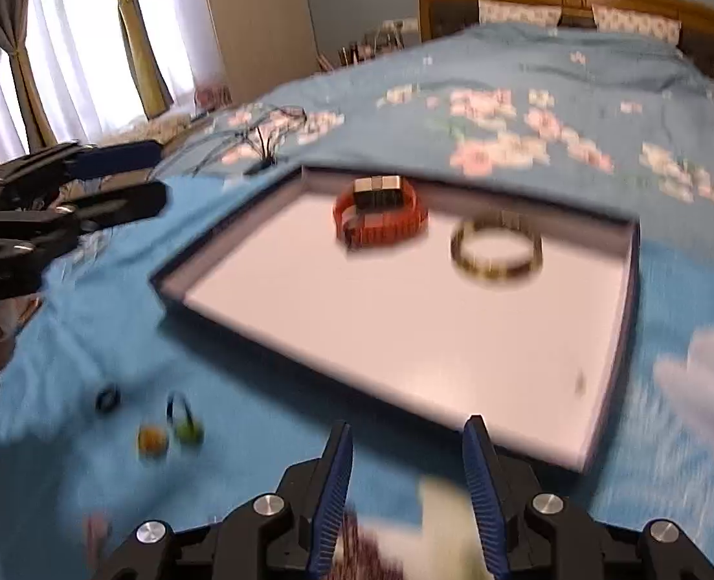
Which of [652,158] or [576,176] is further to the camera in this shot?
[652,158]

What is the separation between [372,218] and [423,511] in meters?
0.236

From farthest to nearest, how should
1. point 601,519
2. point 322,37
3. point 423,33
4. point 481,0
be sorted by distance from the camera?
point 322,37, point 423,33, point 481,0, point 601,519

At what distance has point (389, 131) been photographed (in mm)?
601

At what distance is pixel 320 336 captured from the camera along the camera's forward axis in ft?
0.762

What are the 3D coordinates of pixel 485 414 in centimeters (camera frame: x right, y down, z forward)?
(5.9, 5.7, 17.1)

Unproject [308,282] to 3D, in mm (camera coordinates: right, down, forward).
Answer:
(-34, -5, 274)

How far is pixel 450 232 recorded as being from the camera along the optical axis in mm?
285

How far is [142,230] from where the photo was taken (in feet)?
1.368

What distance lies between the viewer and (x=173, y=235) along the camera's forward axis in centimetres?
38.1

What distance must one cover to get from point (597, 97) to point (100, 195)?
1078 millimetres

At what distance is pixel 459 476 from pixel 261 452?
0.096 meters

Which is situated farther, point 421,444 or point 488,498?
point 421,444

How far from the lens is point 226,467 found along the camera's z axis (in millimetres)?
177

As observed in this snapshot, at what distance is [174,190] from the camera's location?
494 mm

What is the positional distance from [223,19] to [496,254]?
2633mm

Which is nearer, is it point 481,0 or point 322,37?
point 481,0

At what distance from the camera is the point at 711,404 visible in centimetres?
13.6

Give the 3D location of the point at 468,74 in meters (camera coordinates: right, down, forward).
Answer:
(0.256, -0.542, 0.857)

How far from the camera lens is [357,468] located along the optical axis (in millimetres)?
165

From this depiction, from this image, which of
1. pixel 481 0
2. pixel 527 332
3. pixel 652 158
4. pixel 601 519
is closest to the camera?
pixel 601 519

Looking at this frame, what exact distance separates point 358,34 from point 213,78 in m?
1.016

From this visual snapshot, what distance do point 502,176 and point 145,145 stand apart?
0.407 m
